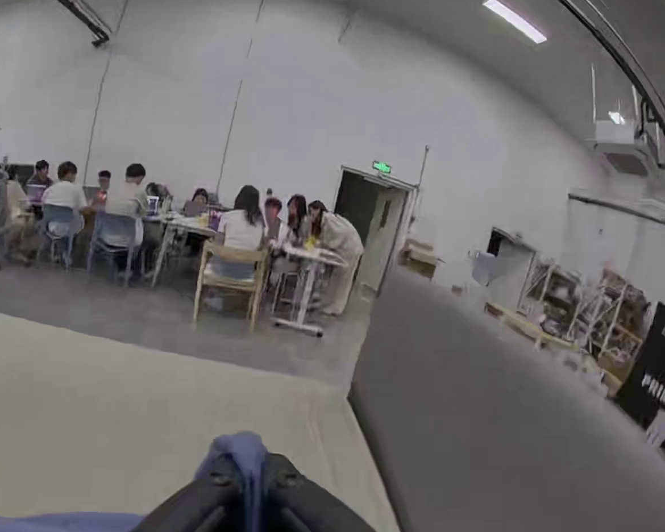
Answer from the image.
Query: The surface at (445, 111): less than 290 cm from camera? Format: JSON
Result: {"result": false}
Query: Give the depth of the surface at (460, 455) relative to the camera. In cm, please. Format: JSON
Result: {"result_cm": 54.7}
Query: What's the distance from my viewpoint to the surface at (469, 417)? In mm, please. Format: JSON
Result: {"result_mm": 569}
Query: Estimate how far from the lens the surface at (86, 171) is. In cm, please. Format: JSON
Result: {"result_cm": 460.4}
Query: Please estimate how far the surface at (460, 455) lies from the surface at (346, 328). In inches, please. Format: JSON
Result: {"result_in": 124.4}
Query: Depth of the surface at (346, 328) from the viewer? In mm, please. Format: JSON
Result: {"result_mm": 3684}
